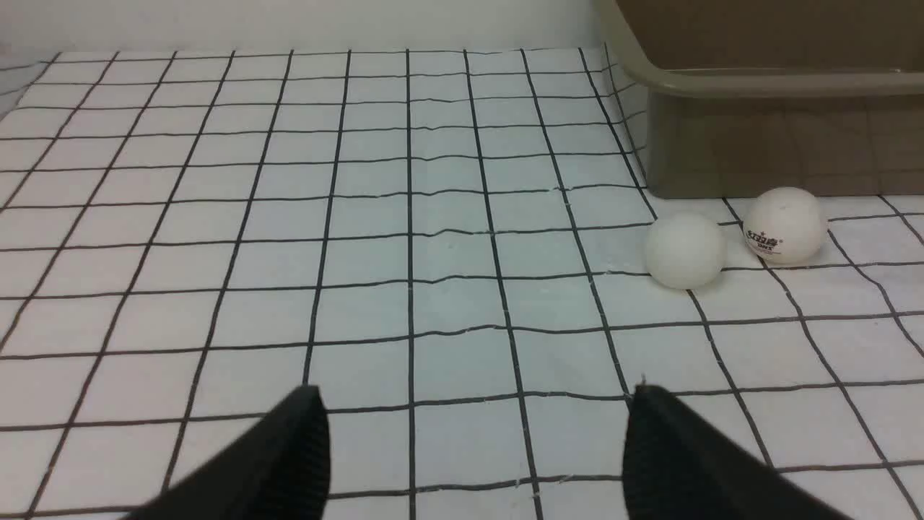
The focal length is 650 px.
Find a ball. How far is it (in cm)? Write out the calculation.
Position in the image: (684, 244)
Edges: (644, 250), (725, 250)
Apparent size = 725 − 644 = 81 px
Physical size ≈ 3.9 cm
Distance = focal length × physical size / apparent size = 650 × 3.9 / 81 = 31.3 cm
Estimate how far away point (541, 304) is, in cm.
33.3
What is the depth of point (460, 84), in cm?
51.5
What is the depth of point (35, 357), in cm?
30.5
